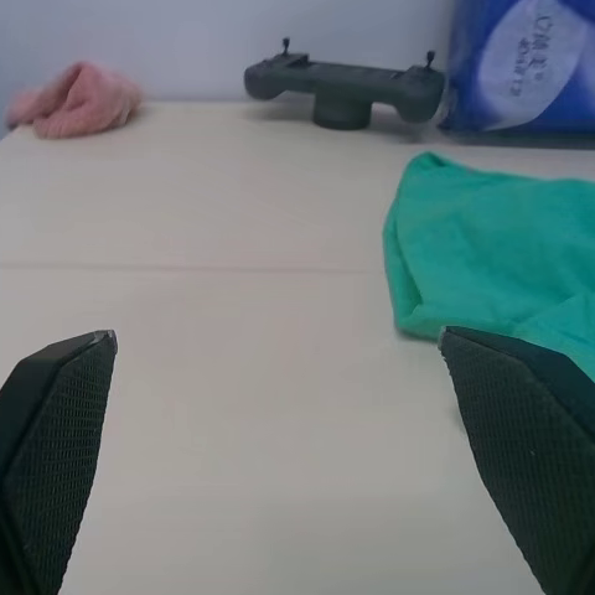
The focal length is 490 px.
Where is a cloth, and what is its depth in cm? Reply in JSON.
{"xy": [89, 99], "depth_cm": 51.0}
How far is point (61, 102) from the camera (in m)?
0.522
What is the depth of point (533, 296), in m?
0.239
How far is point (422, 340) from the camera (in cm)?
24.1
